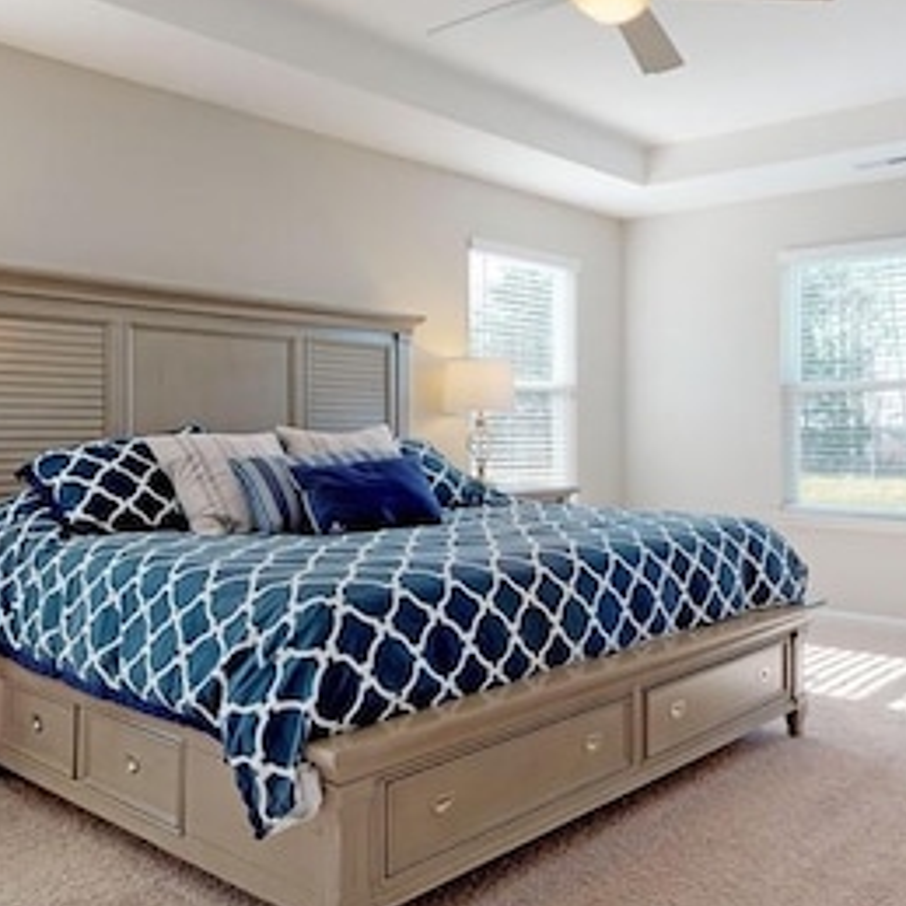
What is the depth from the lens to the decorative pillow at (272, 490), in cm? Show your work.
Opposite edges: (260, 455), (284, 534)
Physical size across the view ~ 28.3 cm
Size in the image = sqrt((284 - 260)**2 + (534 - 455)**2) = 83 px
Focal length ~ 1040 px
Depth = focal length * physical size / size in the image = 1040 * 28.3 / 83 = 354.6 cm
